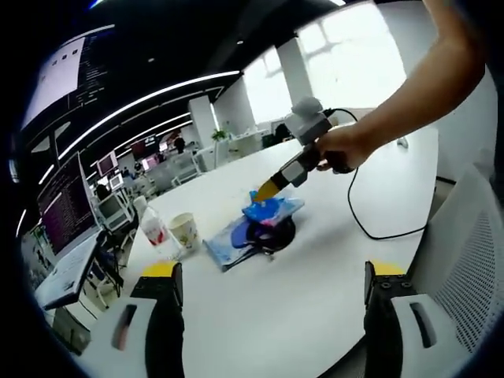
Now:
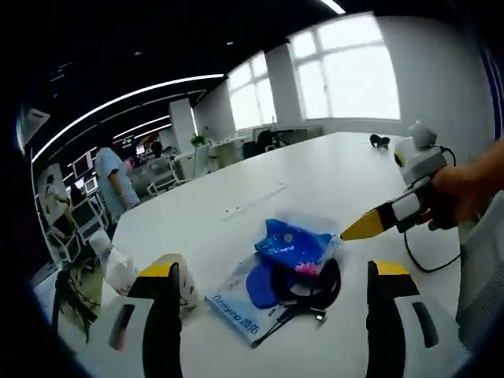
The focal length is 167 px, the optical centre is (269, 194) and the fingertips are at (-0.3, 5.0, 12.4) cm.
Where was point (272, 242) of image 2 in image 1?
[254, 207]
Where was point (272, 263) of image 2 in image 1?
[250, 220]
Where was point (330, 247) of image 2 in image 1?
[282, 207]
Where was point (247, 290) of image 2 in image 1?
[231, 238]
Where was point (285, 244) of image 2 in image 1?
[261, 208]
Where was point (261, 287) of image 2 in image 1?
[240, 235]
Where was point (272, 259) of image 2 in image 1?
[249, 217]
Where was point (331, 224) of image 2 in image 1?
[289, 193]
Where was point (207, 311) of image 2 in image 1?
[203, 252]
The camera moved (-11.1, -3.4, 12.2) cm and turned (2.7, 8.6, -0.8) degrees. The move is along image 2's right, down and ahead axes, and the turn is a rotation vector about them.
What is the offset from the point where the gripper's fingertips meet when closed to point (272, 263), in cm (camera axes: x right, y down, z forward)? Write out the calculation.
In image 1: (250, 220)
Lens distortion: small
Corrected for the turn = (250, 220) rotated by (-2.7, -8.6, 0.8) degrees = (223, 229)
Shift in x = 223 − 272 = -49 px
Pixels from centre = 223 − 269 = -46 px
Depth = (focal length × move right − pixels from centre × move ahead) ÷ shift = (167 × (-11.1) − (-46) × 12.2) ÷ (-49) = (-1853.7 − (-561.2)) ÷ (-49) = -1292.5 ÷ (-49) = 26.4 cm
Right of the camera ≈ 0.4 cm
Down from the camera ≈ 11.5 cm
From the fingertips = (right, down, depth) − fingertips = (0.4, 11.5, 26.4) − (-0.3, 5.0, 12.4) = (0.7, 6.5, 14.0) cm
Between the fingers? no
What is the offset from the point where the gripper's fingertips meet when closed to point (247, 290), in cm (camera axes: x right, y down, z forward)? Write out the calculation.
In image 1: (231, 238)
Lens distortion: noticeable, but triangulation still works here
Corrected for the turn = (231, 238) rotated by (-2.7, -8.6, 0.8) degrees = (202, 248)
Shift in x = 202 − 247 = -45 px
Pixels from centre = 202 − 269 = -67 px
Depth = (focal length × move right − pixels from centre × move ahead) ÷ shift = (167 × (-11.1) − (-67) × 12.2) ÷ (-45) = (-1853.7 − (-817.4)) ÷ (-45) = -1036.3 ÷ (-45) = 23.0 cm
Right of the camera ≈ -3.4 cm
Down from the camera ≈ 15.2 cm
From the fingertips = (right, down, depth) − fingertips = (-3.4, 15.2, 23.0) − (-0.3, 5.0, 12.4) = (-3.1, 10.2, 10.6) cm
Between the fingers? no
